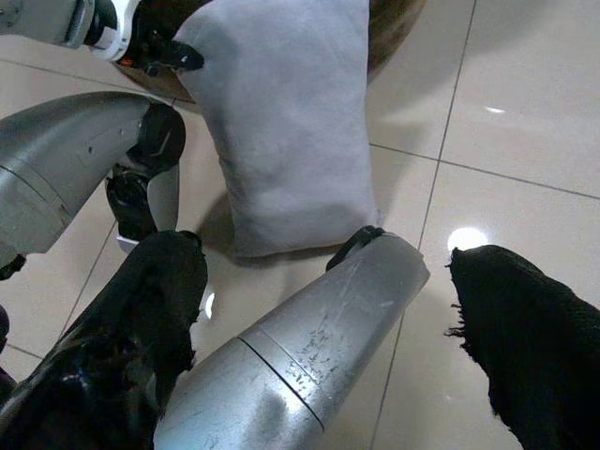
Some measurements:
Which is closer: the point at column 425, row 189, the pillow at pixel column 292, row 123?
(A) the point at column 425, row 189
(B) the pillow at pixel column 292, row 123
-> B
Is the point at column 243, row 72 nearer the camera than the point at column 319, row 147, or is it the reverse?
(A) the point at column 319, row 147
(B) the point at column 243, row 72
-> B
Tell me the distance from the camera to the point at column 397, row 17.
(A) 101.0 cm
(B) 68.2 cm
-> B
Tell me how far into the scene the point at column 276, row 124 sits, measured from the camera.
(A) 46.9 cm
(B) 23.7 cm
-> A
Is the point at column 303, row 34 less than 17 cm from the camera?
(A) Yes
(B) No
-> B
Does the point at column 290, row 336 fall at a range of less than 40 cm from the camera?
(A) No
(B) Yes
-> B
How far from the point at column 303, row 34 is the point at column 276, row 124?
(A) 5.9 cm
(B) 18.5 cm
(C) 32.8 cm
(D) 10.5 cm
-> D
